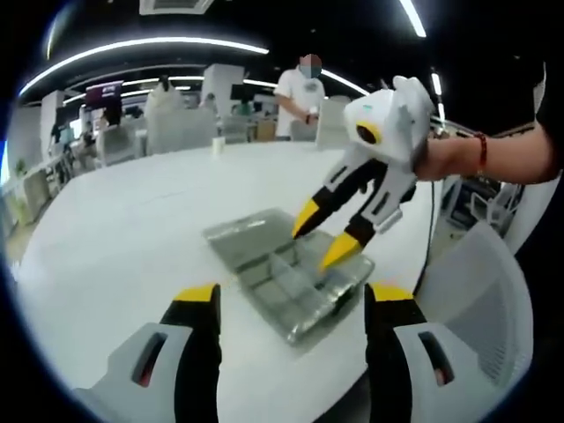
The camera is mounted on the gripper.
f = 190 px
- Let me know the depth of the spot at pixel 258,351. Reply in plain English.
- Its depth is about 0.16 m.
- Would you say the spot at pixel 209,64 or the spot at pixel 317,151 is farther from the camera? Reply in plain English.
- I'd go with the spot at pixel 209,64.
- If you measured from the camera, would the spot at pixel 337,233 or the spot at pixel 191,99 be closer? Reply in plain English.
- The spot at pixel 337,233 is nearer the lens.
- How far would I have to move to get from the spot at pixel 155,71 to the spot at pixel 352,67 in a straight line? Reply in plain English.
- roughly 5.37 m
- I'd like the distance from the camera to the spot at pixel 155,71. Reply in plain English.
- It's 3.13 m away.
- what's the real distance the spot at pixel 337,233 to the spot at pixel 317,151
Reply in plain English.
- Close to 0.92 m.
